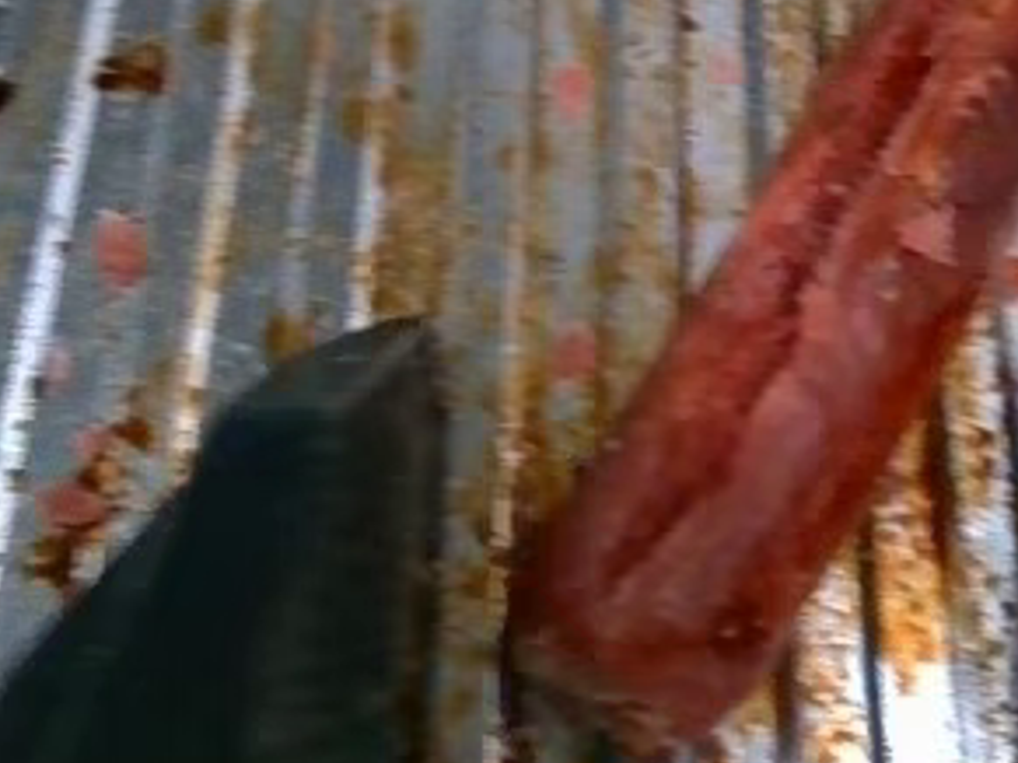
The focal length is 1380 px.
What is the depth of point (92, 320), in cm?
10.3
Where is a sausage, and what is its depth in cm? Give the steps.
Pixel: (883, 222)
Edges: (771, 179), (974, 309)
Size in pixels = sqrt((974 - 771)**2 + (309 - 179)**2) = 241 px
Physical size ~ 1.7 cm
Distance = focal length * physical size / size in pixels = 1380 * 1.7 / 241 = 9.7 cm
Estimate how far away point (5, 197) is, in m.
0.107
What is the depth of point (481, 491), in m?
0.098
